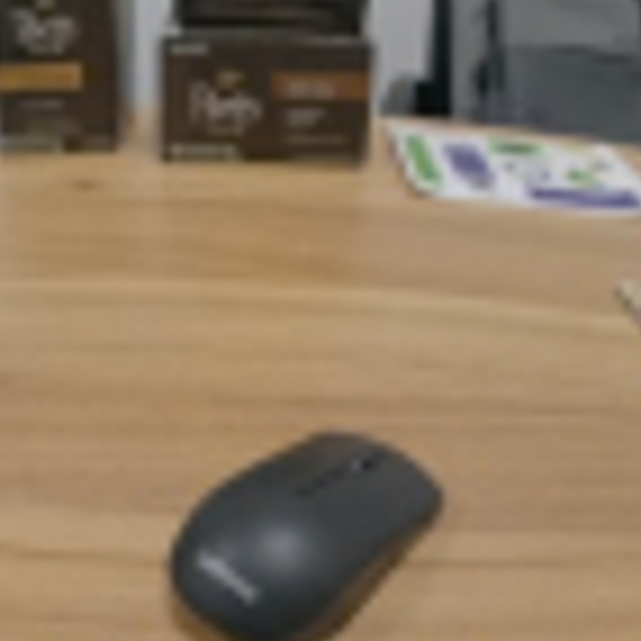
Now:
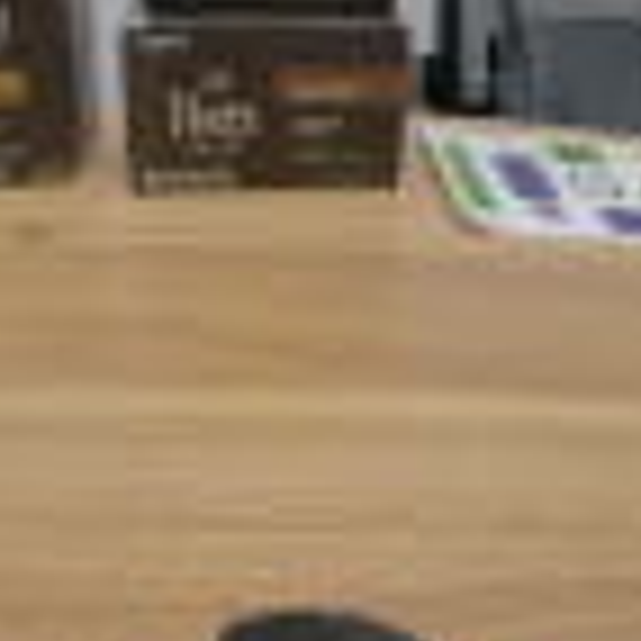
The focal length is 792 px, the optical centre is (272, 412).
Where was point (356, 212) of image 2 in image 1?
[331, 180]
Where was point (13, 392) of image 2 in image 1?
[74, 280]
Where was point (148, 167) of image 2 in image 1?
[174, 140]
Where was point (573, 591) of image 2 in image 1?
[458, 403]
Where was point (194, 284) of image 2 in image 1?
[206, 221]
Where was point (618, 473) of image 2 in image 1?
[503, 343]
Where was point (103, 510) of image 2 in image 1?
[137, 345]
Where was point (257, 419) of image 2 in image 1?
[246, 300]
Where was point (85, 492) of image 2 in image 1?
[125, 335]
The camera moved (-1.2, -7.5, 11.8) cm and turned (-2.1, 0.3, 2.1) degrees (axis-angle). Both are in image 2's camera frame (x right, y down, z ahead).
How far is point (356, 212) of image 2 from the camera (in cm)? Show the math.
Same point in image 1: (331, 180)
Lens distortion: too large to triangulate
Estimated depth ≈ 40.3 cm
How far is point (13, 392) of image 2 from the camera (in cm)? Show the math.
Same point in image 1: (74, 280)
Lens distortion: too large to triangulate
Estimated depth ≈ 29.6 cm
